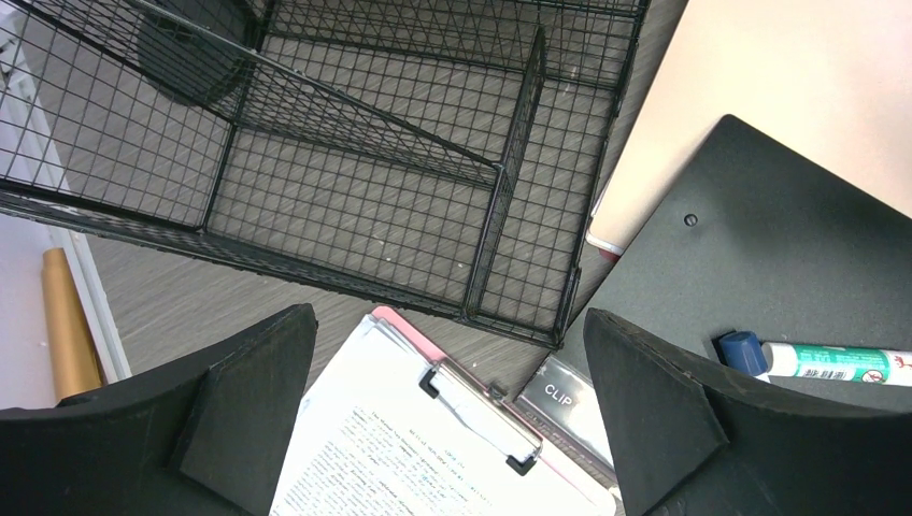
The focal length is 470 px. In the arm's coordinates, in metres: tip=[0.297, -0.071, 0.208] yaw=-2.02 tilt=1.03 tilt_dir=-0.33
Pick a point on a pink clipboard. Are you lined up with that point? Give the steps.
Pink clipboard: pixel (552, 457)
Spot straight below the gripper: (501, 323)
Error right in the picture: about 0.034 m
Error up in the picture: about -0.090 m
Picture right, in the arm's axes = (cos(yaw), sin(yaw)) = (cos(-2.02), sin(-2.02)) = (-0.434, -0.901)
Picture up, in the arm's axes = (-sin(yaw), cos(yaw)) = (0.901, -0.434)
Move = error right * picture right + error up * picture up = 0.034 * (-0.434, -0.901) + (-0.090) * (0.901, -0.434) = (-0.096, 0.008) m
Goal = tip + move = (0.297, -0.071) + (-0.096, 0.008) = (0.201, -0.063) m
Distance to move = sqrt((-0.096)^2 + 0.008^2) = 0.096 m
Lined up (within 0.02 m)? 0.096 >= 0.02, so no
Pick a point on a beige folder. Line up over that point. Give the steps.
Beige folder: pixel (796, 65)
Spot straight below the gripper: (501, 323)
Error right in the picture: about 0.198 m
Error up in the picture: about 0.168 m
Picture right, in the arm's axes = (cos(yaw), sin(yaw)) = (cos(-2.02), sin(-2.02)) = (-0.434, -0.901)
Picture up, in the arm's axes = (-sin(yaw), cos(yaw)) = (0.901, -0.434)
Move = error right * picture right + error up * picture up = 0.198 * (-0.434, -0.901) + 0.168 * (0.901, -0.434) = (0.065, -0.251) m
Goal = tip + move = (0.297, -0.071) + (0.065, -0.251) = (0.362, -0.322) m
Distance to move = sqrt(0.065^2 + (-0.251)^2) = 0.259 m
Lined up before the move (within 0.02 m)? 0.259 >= 0.02, so no
